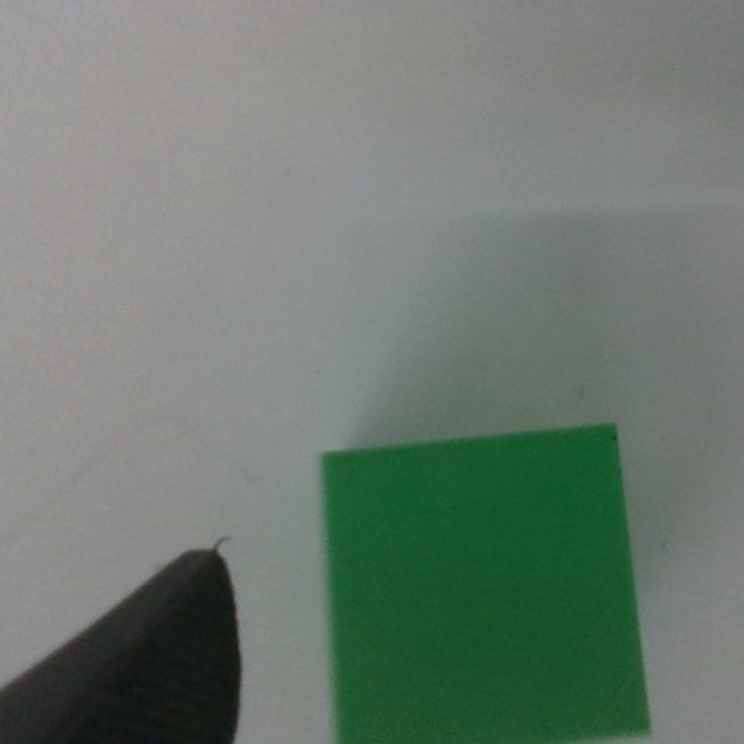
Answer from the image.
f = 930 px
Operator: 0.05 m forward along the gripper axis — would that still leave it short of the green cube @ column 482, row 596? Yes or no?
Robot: No.
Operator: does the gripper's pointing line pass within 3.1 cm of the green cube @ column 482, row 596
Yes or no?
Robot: Yes.
